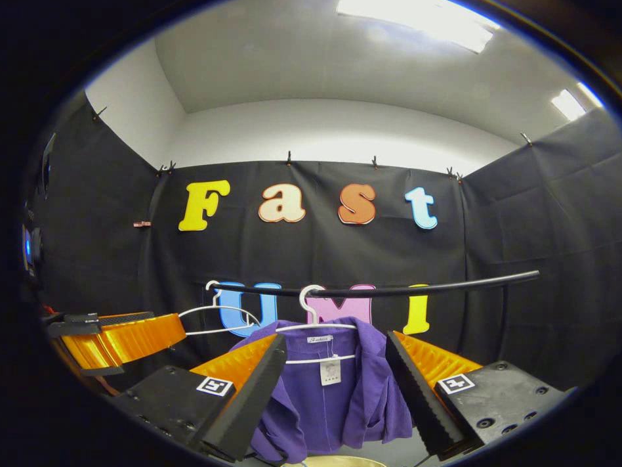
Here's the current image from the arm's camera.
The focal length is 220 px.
depth from camera for the black rail at x=385, y=291
Write 'None' for anything that's not in the picture. Answer: 0.324 meters
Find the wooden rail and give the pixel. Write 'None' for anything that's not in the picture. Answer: None
Where in the image can you see a purple garment? Write 'None' for anything that's not in the picture. Answer: x=332, y=398
